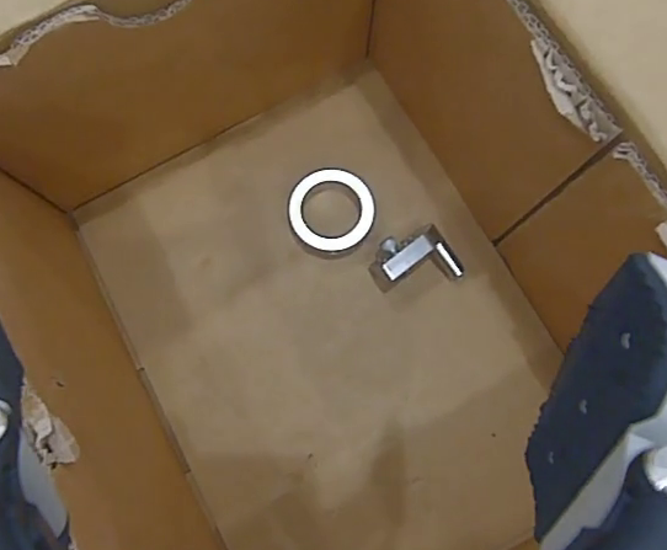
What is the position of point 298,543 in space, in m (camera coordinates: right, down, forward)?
(-0.021, 0.145, 0.321)

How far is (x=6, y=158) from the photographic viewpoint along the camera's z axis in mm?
268

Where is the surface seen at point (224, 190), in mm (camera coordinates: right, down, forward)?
(-69, -51, 355)

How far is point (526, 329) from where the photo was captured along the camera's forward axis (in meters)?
0.346

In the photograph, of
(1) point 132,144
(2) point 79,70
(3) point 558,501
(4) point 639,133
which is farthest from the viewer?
(1) point 132,144

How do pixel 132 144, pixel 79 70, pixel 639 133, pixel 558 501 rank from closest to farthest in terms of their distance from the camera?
pixel 558 501, pixel 639 133, pixel 79 70, pixel 132 144

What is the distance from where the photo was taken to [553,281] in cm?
30.7

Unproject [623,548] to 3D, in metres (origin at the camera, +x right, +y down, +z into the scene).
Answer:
(0.033, 0.031, 0.069)

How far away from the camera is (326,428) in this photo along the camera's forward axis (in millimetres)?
333

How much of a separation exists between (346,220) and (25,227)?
0.174 m

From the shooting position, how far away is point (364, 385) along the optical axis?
13.29 inches

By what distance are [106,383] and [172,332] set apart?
0.069m

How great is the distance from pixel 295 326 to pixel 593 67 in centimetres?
20.8

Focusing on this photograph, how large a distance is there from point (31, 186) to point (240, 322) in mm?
137

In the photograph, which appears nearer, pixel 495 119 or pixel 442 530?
pixel 495 119

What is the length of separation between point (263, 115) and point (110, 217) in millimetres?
113

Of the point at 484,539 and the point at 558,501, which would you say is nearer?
the point at 558,501

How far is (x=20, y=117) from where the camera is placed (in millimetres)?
249

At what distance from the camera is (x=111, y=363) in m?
0.297

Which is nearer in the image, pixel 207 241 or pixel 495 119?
pixel 495 119

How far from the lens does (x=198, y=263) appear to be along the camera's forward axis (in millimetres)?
348

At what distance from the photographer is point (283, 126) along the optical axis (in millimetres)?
360

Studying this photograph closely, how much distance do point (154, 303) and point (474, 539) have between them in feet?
0.727
